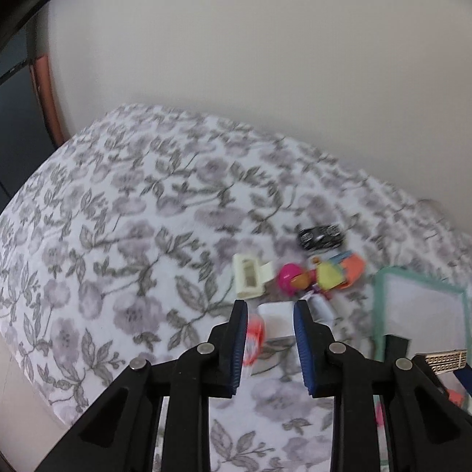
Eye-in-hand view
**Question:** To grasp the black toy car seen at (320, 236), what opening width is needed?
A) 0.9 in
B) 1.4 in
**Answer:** B)

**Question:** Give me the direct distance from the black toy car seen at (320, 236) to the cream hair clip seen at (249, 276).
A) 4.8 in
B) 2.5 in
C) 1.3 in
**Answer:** A)

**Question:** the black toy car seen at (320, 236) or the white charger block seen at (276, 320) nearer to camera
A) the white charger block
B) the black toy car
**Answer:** A)

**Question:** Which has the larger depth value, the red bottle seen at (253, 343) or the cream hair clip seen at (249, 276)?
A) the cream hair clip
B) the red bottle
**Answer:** A)

